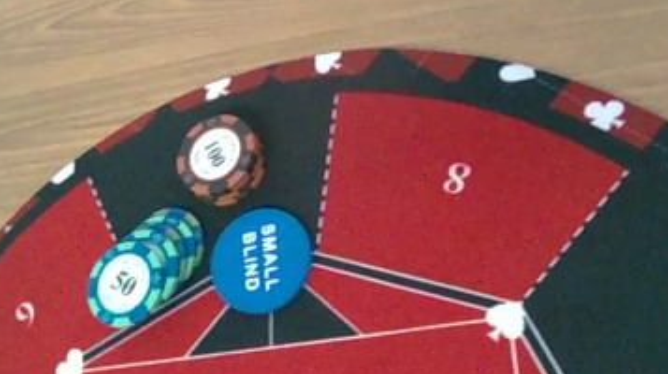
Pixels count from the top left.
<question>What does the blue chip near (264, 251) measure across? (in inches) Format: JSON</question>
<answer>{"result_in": 1.9}</answer>
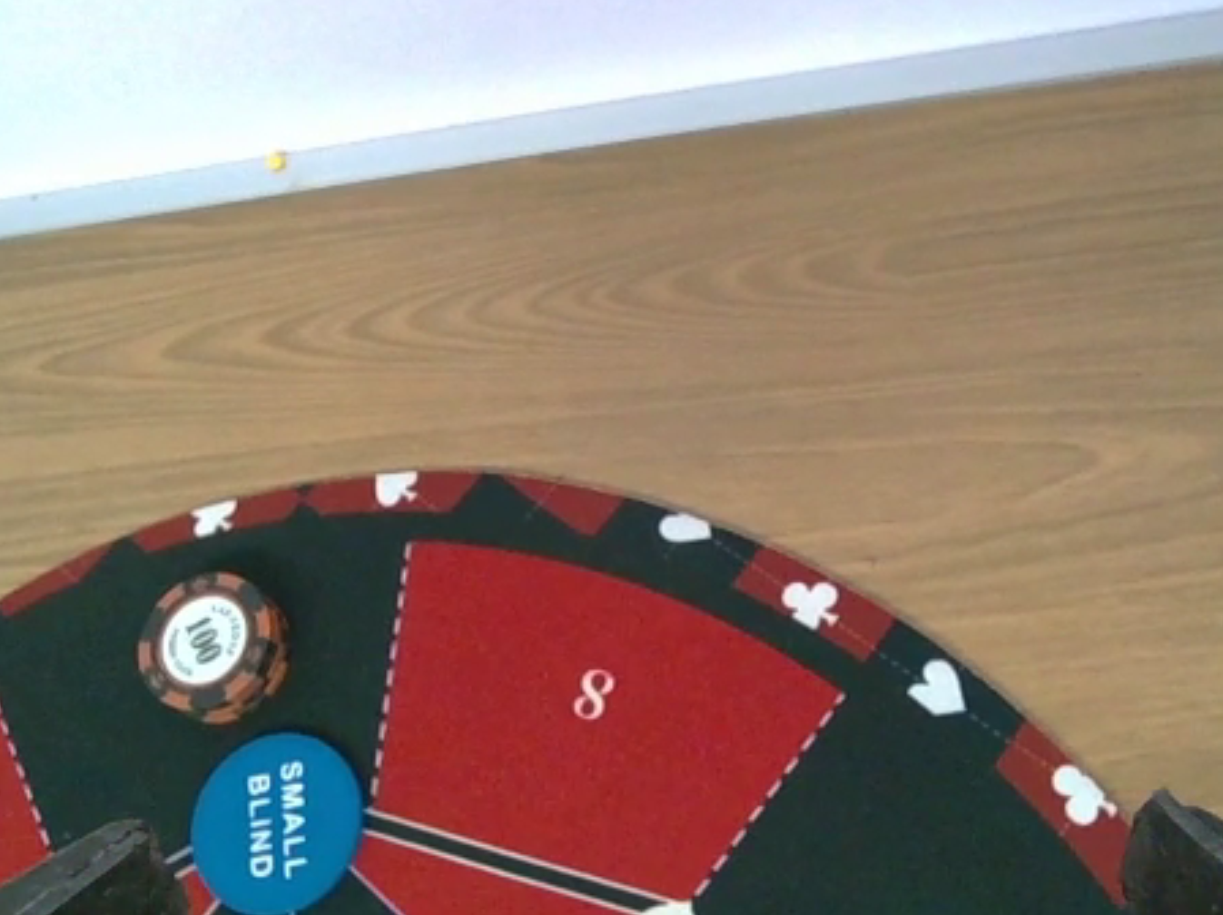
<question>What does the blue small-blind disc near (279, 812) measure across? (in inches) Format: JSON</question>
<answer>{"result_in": 1.9}</answer>
